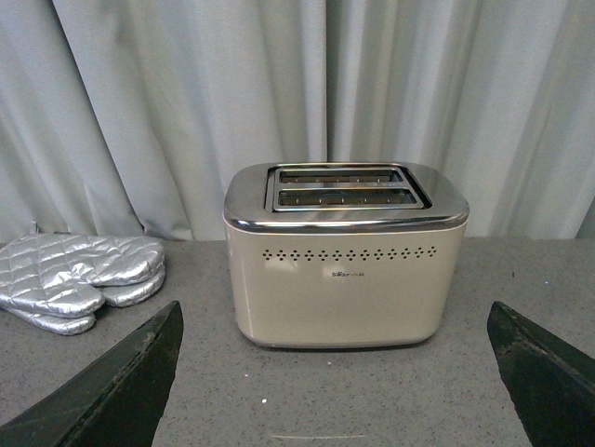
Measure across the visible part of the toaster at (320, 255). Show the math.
Real span ≈ 23.0 cm
Endpoints: (229, 255), (456, 255)
Span in the image = 456 - 229 = 227 px
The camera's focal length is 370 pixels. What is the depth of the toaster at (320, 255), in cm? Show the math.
Distance = focal length * real span / span in the image = 370 * 23.0 / 227 = 37.5 cm
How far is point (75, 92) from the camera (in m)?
0.50
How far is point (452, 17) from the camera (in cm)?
47.1
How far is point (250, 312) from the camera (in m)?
0.40
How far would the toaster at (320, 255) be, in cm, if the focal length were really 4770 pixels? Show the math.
Distance = focal length * real span / span in the image = 4770 * 23.0 / 227 = 483.3 cm
